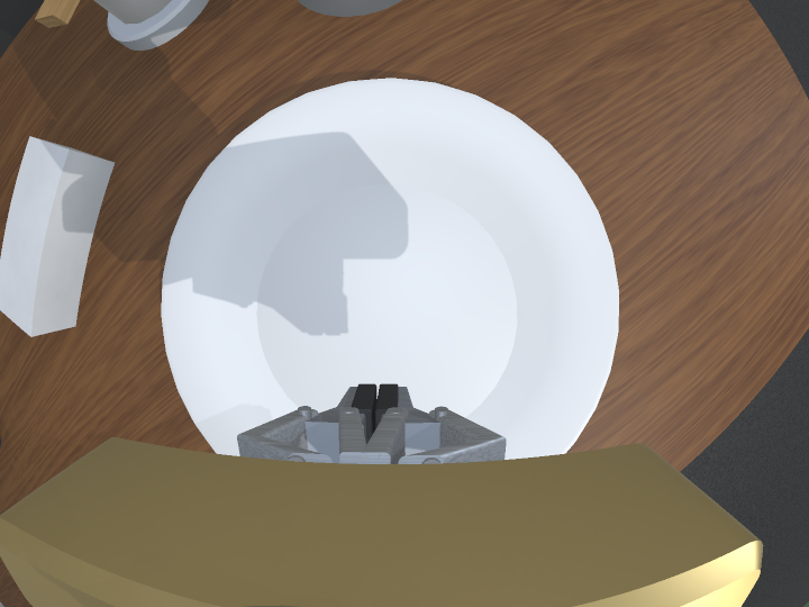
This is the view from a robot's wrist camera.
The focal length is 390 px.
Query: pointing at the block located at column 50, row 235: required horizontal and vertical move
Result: Left 21.1 cm, then up 8.4 cm
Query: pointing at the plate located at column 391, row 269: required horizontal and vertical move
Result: Right 0.4 cm, then up 5.5 cm
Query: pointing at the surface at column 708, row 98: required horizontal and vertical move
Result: Right 23.3 cm, then up 18.7 cm
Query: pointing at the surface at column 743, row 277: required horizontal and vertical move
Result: Right 25.9 cm, then up 5.6 cm
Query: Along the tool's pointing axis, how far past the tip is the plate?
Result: Roughly 5.6 cm
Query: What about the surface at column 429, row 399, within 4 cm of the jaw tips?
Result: No
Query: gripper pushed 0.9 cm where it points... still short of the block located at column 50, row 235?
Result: Yes
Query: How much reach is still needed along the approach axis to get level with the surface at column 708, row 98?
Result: Roughly 5.7 cm
